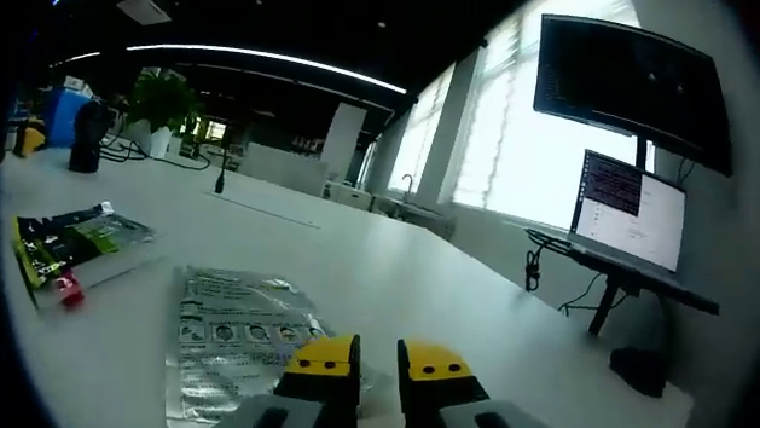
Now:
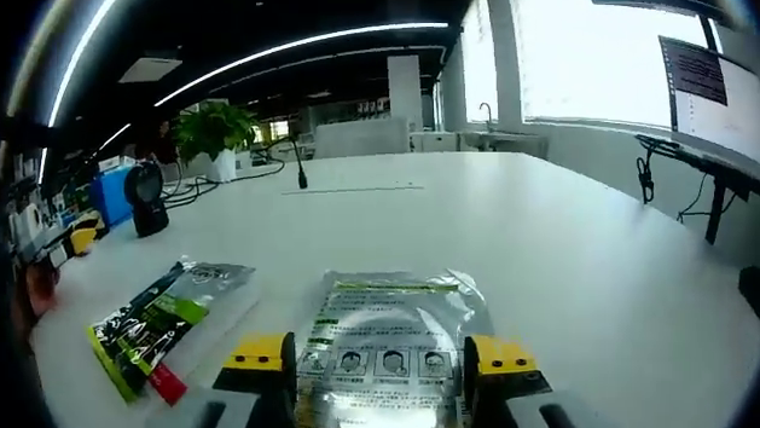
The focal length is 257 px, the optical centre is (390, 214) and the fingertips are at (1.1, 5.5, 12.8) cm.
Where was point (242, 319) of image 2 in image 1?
[145, 265]
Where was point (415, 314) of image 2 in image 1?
[259, 304]
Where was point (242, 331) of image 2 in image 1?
[139, 275]
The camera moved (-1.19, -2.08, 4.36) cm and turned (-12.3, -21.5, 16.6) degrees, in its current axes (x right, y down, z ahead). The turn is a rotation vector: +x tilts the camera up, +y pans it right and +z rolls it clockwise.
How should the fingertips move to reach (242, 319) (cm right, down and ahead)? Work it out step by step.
Same point in image 1: (145, 265)
Lens distortion: too large to triangulate
Depth: about 14.8 cm
Right of the camera: about -10.5 cm
Down from the camera: about 7.4 cm
Offset = (right, down, depth) - fingertips = (-10.5, 7.4, 14.8) - (1.1, 5.5, 12.8) = (-11.6, 1.9, 2.0) cm
Would the fingertips close on that exact spot? no
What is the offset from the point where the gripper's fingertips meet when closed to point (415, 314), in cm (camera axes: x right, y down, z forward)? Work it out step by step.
Same point in image 1: (259, 304)
Lens distortion: too large to triangulate
Depth: about 14.7 cm
Right of the camera: about 1.5 cm
Down from the camera: about 6.1 cm
Offset = (right, down, depth) - fingertips = (1.5, 6.1, 14.7) - (1.1, 5.5, 12.8) = (0.4, 0.6, 1.9) cm
Would the fingertips close on that exact spot? no
